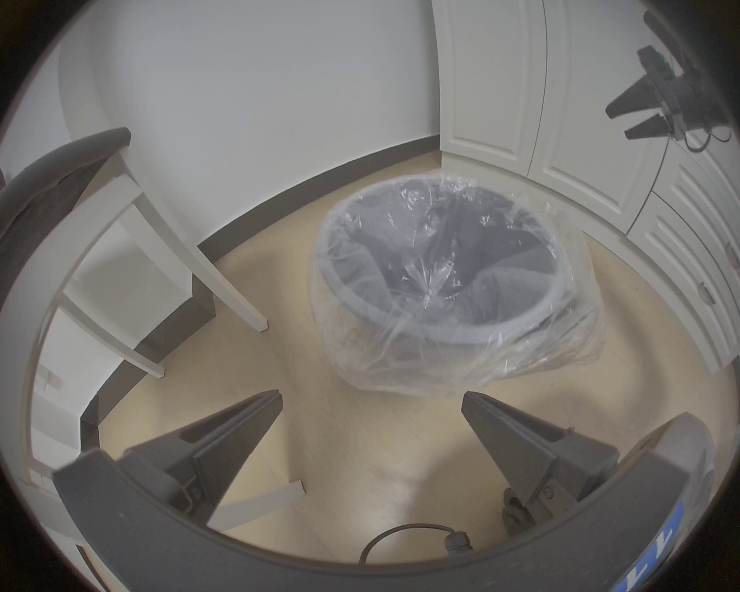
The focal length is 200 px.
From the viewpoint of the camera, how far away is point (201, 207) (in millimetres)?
495

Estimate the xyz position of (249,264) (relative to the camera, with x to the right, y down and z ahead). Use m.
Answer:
(-0.386, -0.104, 0.578)

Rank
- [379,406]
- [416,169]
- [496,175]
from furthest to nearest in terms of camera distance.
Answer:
[416,169] > [496,175] > [379,406]

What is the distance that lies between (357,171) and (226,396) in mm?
923

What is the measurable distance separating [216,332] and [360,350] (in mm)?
490

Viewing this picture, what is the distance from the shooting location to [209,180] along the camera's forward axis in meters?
0.47

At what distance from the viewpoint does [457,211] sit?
0.24m

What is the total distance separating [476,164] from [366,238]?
78.2 cm

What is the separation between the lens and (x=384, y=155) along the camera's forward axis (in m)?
0.82

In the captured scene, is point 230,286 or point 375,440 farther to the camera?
point 230,286

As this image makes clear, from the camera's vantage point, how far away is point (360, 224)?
222mm

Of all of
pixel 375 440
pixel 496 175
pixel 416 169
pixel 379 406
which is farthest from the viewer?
pixel 416 169

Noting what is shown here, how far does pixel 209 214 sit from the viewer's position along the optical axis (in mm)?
526

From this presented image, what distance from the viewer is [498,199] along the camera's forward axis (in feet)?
0.64

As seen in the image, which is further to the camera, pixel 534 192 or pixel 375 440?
pixel 534 192

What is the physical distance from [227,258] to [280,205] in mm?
276

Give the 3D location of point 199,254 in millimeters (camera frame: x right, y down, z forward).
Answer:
(-270, -67, 253)

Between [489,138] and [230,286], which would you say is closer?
[230,286]

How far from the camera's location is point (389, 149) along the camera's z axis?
809 millimetres

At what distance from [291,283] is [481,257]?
434 millimetres

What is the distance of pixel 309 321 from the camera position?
1.373 feet

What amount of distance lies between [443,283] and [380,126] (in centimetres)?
84.0

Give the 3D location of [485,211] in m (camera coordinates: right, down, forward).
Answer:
(0.145, -0.106, 0.215)
